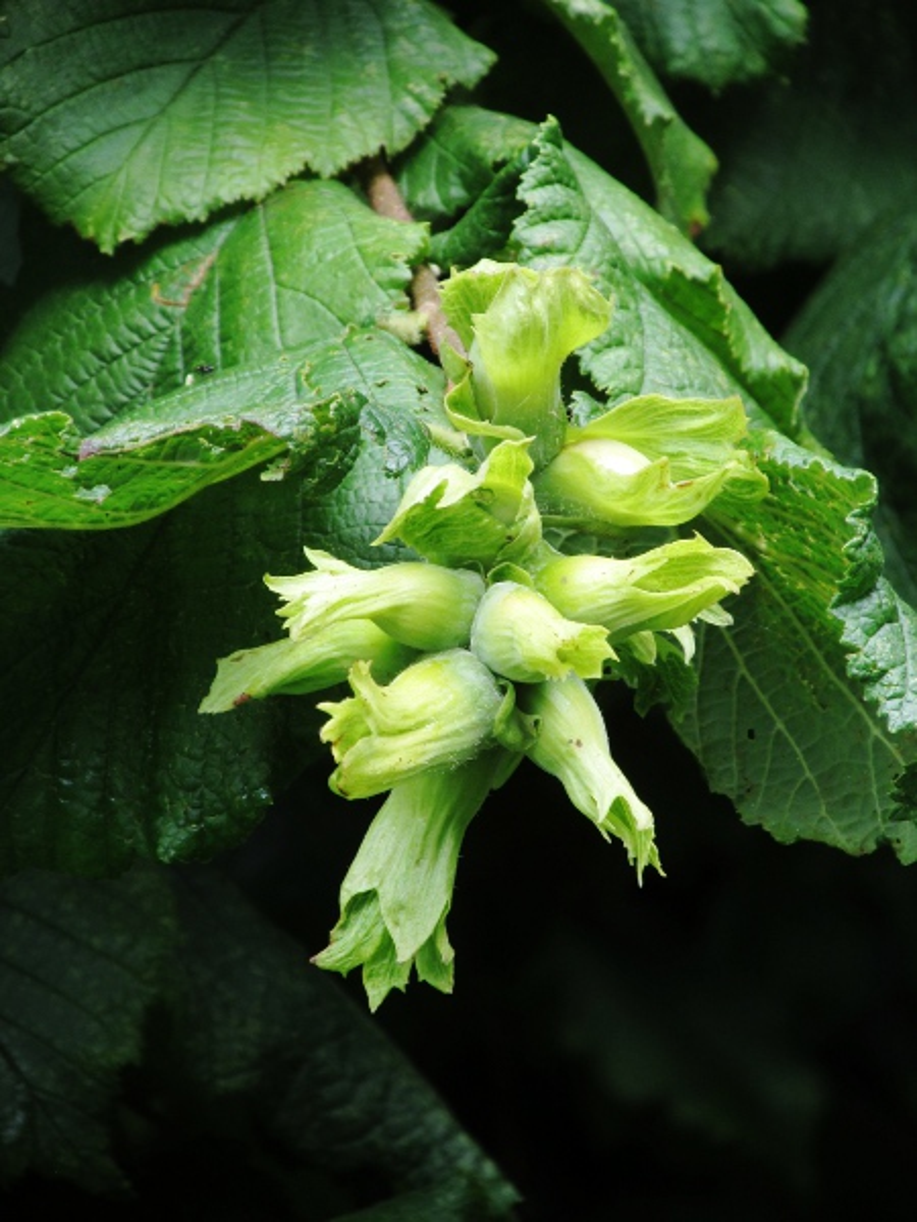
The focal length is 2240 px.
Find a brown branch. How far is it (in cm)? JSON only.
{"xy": [424, 271], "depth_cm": 37.6}
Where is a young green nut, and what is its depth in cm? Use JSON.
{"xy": [651, 463], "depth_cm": 30.2}
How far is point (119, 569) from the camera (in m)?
0.35
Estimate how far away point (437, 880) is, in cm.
29.3
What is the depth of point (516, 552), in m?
0.30
